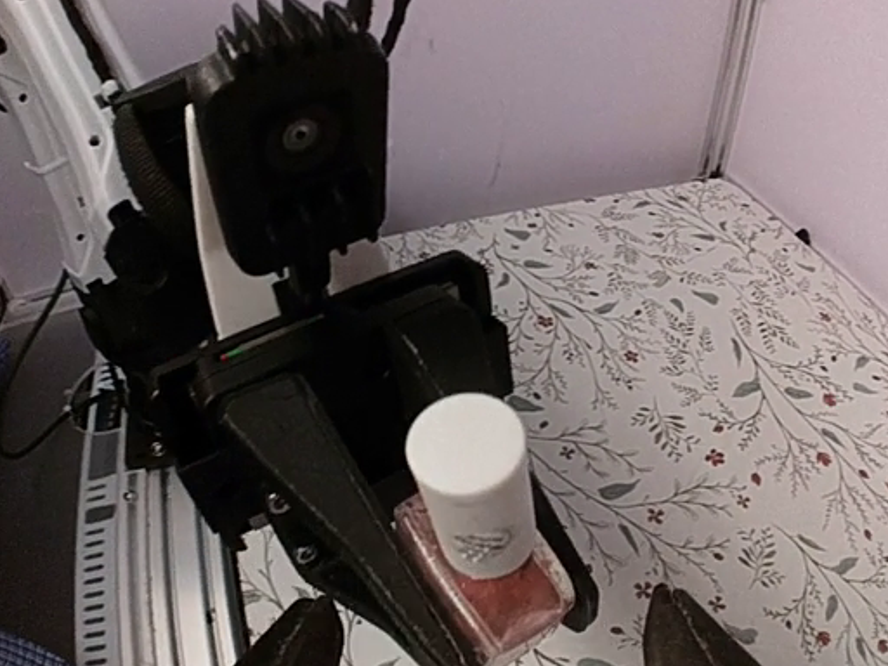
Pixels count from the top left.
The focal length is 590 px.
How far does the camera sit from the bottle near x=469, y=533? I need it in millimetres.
About 78mm from the camera.

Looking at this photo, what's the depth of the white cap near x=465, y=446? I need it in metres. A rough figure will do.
The depth is 0.07m.

